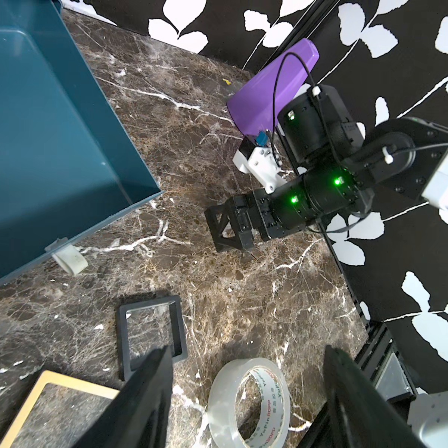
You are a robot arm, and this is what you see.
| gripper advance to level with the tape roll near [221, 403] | 11 cm. |
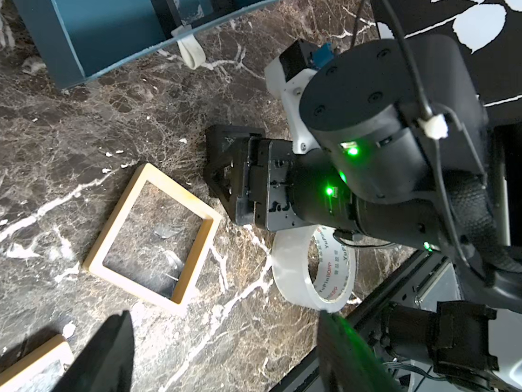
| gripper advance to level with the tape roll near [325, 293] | 19 cm. |
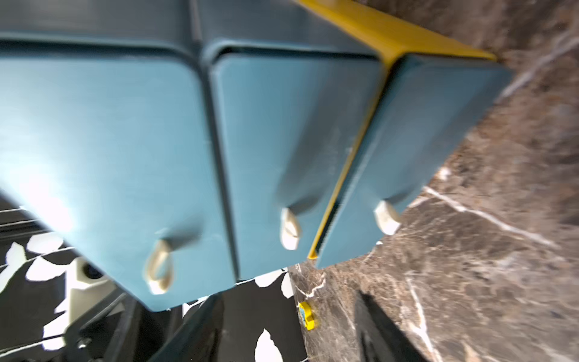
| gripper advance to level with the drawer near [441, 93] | 4 cm. |
